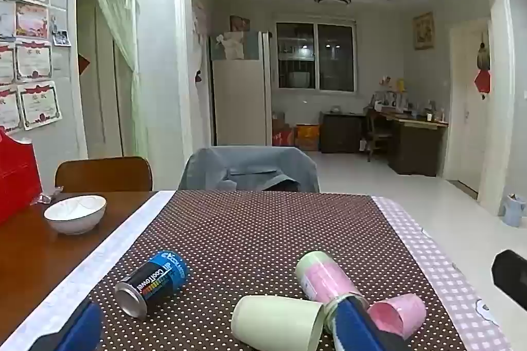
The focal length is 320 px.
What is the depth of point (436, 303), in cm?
41.3
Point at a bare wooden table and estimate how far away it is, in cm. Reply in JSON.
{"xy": [18, 283], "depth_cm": 52.9}
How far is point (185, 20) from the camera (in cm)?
219.3
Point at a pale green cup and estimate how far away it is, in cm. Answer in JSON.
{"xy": [278, 327], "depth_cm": 34.2}
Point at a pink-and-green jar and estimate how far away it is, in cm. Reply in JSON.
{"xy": [322, 276], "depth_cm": 42.3}
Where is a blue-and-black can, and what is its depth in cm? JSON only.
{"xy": [155, 283], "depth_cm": 44.6}
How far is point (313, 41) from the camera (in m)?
4.411
